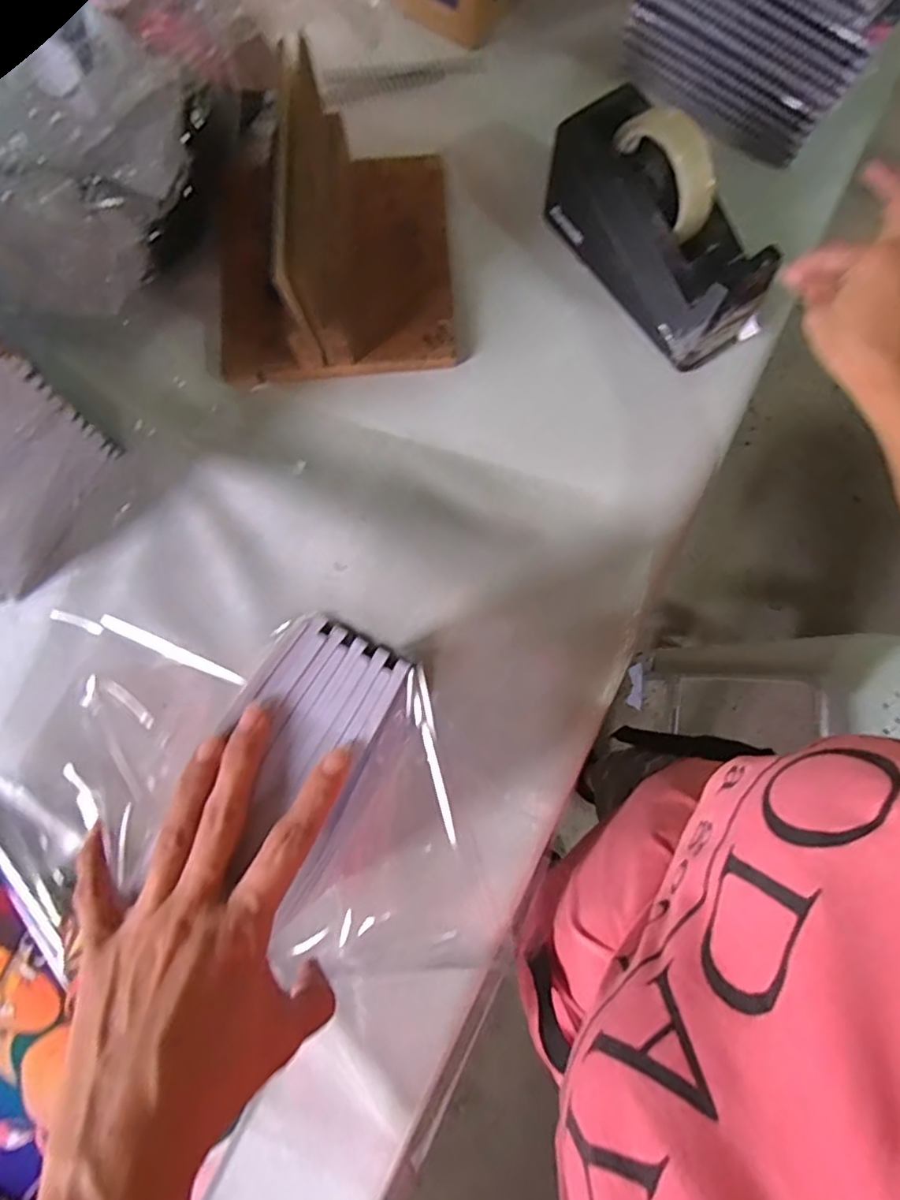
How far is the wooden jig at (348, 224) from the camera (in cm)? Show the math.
Edge pixels: (298, 35), (298, 381)
Actual span ≈ 28.1 cm
Span in the image = 381 − 35 = 346 px
Focal length ≈ 610 px
Distance from the camera = focal length × actual span ÷ span in the image = 610 × 28.1 ÷ 346 = 49.5 cm
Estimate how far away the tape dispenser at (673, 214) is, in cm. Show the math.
Edge pixels: (571, 114), (755, 331)
Actual span ≈ 22.6 cm
Span in the image = √((755 − 571)² + (331 − 114)²) = 285 px
Distance from the camera = focal length × actual span ÷ span in the image = 610 × 22.6 ÷ 285 = 48.4 cm
